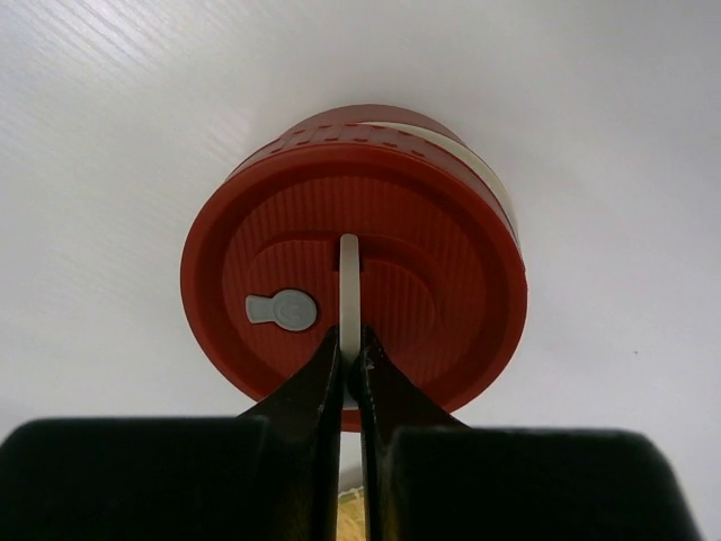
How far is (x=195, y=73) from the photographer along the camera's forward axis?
0.547 feet

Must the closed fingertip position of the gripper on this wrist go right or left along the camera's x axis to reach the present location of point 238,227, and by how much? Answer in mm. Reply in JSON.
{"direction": "left", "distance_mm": 35}

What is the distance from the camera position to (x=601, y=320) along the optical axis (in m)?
0.25

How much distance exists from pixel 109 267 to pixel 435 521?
0.22m

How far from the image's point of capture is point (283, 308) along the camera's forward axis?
14.6 cm

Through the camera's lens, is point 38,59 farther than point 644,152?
No

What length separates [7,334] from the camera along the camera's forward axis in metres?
0.23

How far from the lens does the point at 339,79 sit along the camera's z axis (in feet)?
0.56

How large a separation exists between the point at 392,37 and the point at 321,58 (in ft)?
0.09

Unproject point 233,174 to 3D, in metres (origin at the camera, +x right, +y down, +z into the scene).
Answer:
(-0.039, -0.030, 0.134)

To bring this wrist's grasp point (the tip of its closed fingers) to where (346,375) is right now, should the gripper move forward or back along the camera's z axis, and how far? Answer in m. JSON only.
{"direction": "back", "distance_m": 0.049}

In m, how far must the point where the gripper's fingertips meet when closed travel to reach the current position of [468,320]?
0.04

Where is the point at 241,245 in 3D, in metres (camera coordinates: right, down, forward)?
(-0.038, -0.009, 0.141)

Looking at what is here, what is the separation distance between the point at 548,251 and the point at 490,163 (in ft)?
0.20

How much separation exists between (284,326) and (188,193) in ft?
0.28

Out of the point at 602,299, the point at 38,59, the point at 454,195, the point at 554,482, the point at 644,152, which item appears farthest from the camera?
the point at 602,299

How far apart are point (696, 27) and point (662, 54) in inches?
0.51

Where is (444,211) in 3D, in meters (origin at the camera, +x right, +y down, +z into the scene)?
(0.025, -0.019, 0.132)

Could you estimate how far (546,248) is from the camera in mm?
220

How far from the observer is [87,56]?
0.531 ft

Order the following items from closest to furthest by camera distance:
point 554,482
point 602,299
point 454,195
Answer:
1. point 554,482
2. point 454,195
3. point 602,299

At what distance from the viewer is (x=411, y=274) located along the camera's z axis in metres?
0.14

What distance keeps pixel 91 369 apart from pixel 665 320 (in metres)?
0.33

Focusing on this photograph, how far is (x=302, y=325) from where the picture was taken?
14.8 centimetres

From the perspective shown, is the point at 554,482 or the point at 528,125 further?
the point at 528,125

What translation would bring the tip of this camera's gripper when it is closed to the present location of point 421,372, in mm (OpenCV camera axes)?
(26, 16, 12)

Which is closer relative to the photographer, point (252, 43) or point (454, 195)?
point (454, 195)
